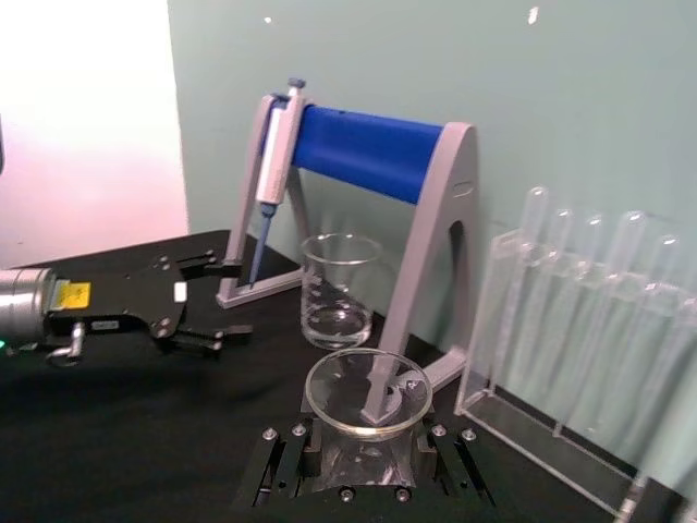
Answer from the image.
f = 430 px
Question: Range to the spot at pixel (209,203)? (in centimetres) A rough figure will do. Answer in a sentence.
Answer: The picture puts the spot at pixel (209,203) at a depth of 98 cm.

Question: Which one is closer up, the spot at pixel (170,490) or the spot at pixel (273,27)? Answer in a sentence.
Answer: Weighing the spot at pixel (170,490) against the spot at pixel (273,27) for camera distance, the nearer is the spot at pixel (170,490).

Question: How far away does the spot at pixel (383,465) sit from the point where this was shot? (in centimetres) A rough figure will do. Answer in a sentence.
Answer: The z-distance from the camera to the spot at pixel (383,465) is 14 cm.

